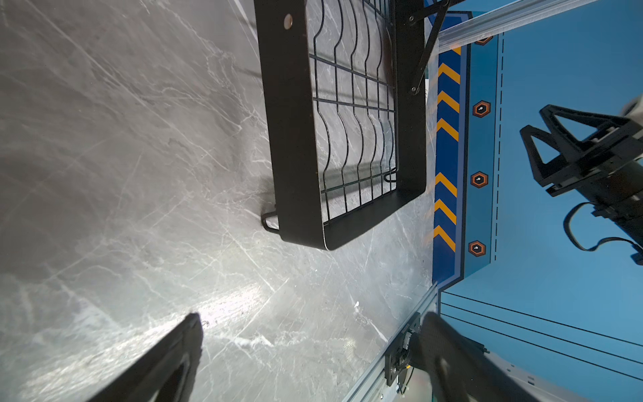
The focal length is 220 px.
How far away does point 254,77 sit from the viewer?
0.202 m

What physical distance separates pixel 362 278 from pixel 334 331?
0.089 meters

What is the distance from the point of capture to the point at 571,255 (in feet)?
1.863

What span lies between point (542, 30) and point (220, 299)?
917 millimetres

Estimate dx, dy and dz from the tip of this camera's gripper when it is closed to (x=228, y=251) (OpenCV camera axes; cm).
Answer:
(-7.1, -0.9, 9.5)

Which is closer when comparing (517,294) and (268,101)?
(268,101)

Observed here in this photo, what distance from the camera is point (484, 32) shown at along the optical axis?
2.123 ft

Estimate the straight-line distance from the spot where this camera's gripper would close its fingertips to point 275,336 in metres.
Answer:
0.166

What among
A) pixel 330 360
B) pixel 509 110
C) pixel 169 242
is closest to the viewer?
pixel 169 242

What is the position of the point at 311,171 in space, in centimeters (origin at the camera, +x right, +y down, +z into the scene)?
(-0.1, -1.7, 15.8)

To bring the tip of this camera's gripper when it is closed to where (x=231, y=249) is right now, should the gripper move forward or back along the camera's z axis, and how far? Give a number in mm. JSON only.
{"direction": "forward", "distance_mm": 97}

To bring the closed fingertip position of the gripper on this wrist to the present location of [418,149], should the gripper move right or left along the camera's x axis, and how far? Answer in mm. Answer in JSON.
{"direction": "right", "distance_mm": 173}

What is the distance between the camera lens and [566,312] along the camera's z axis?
1.890 feet

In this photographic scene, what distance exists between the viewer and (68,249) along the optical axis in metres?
0.121

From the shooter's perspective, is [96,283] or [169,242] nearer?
[96,283]

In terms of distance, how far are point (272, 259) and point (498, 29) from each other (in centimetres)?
85.0

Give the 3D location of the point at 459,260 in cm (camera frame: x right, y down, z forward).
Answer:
(46.8, 18.7, 71.7)

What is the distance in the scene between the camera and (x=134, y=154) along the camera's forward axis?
14.0 centimetres

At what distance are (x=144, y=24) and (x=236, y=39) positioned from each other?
67 millimetres

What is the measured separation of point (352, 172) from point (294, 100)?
7.29 inches

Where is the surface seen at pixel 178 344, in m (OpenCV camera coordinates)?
(-0.044, 0.045, 0.073)

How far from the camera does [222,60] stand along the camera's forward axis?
179 millimetres

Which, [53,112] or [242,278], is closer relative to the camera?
[53,112]

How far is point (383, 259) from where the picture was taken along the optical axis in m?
0.425

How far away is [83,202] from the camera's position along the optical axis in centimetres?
12.4

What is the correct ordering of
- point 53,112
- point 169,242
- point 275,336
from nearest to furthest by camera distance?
point 53,112 < point 169,242 < point 275,336

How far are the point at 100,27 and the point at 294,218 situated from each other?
0.515 feet
